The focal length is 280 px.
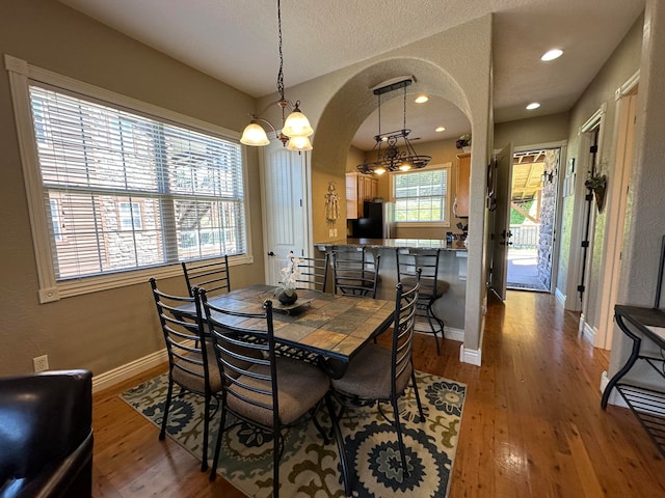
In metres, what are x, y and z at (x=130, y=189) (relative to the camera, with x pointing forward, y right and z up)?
(2.39, -1.75, 0.52)

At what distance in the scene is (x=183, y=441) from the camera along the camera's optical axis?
1698 mm

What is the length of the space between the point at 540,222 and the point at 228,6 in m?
7.53

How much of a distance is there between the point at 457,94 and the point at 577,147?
240cm

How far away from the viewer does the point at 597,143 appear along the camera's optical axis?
318 cm

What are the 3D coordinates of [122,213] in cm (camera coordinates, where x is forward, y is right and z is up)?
(234, -179, 30)

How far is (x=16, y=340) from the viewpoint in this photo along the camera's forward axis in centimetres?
185

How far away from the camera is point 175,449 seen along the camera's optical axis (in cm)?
164

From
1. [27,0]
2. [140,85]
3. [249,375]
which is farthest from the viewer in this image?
[140,85]

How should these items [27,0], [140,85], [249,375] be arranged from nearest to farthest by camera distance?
[249,375]
[27,0]
[140,85]

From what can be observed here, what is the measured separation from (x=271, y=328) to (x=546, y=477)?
1606mm

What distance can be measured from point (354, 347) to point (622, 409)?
6.78ft

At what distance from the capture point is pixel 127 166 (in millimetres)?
2359

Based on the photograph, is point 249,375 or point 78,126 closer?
point 249,375

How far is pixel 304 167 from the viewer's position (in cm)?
325

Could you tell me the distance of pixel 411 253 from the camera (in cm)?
290

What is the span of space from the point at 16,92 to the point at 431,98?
4.07m

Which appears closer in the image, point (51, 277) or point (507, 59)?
point (51, 277)

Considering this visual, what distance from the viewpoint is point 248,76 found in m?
3.00

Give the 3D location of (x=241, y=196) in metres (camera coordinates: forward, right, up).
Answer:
(3.39, -1.12, 0.65)

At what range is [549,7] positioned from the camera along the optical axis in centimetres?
210

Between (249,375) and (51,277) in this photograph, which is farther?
(51,277)

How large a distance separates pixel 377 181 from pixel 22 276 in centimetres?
600
